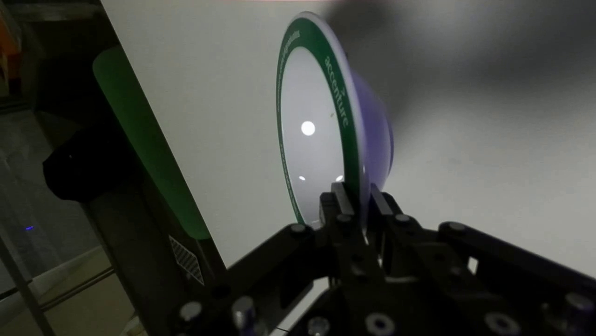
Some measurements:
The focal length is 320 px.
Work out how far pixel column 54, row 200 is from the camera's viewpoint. 249.6 centimeters.
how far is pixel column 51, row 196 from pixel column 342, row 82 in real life 303.2 centimeters
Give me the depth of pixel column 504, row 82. 22.7 centimeters or so.
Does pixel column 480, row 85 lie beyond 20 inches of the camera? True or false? False
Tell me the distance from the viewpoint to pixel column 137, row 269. The camera is 211.2 centimeters from pixel column 137, row 269.
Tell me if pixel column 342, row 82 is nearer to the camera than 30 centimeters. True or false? True
